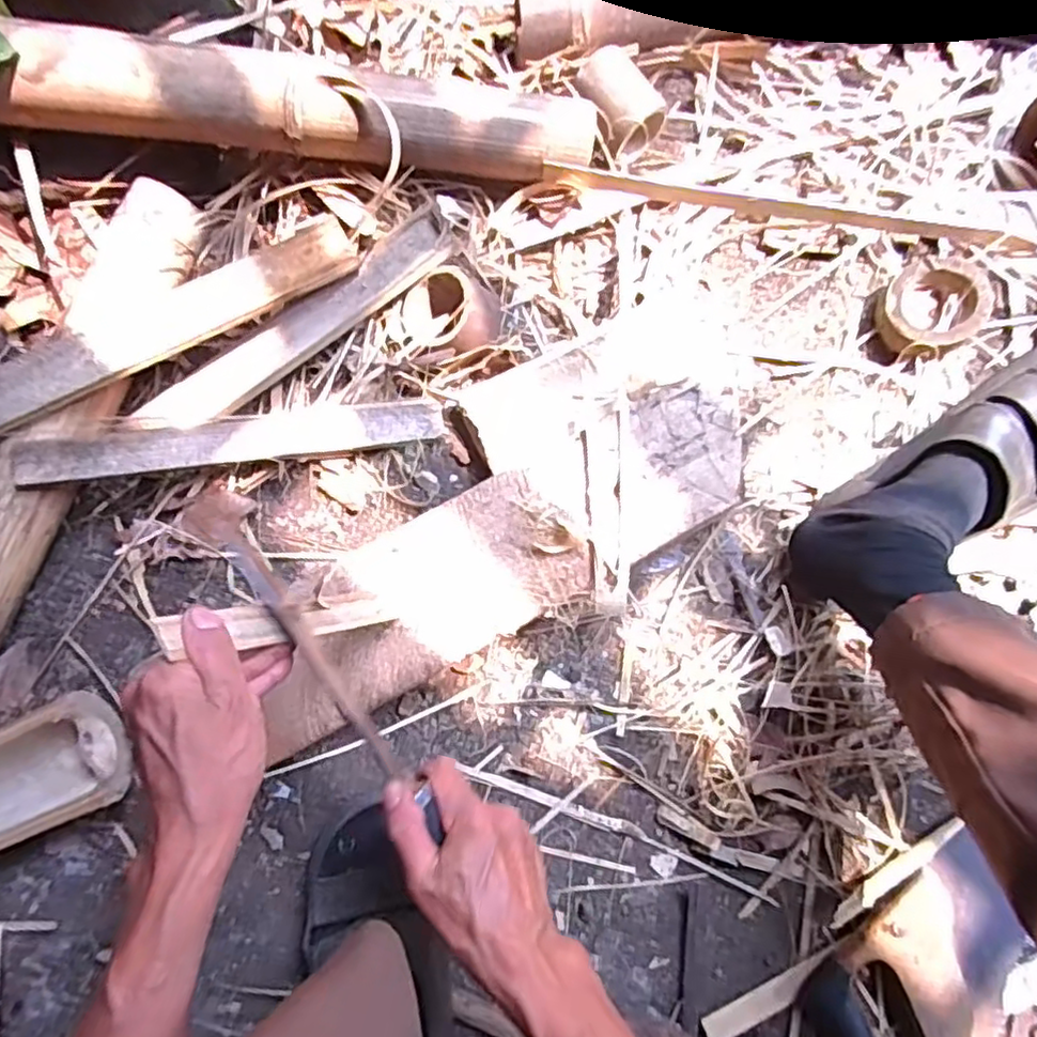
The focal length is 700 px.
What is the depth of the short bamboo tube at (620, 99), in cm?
69.3
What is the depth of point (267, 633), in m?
0.446
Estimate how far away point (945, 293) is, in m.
0.631
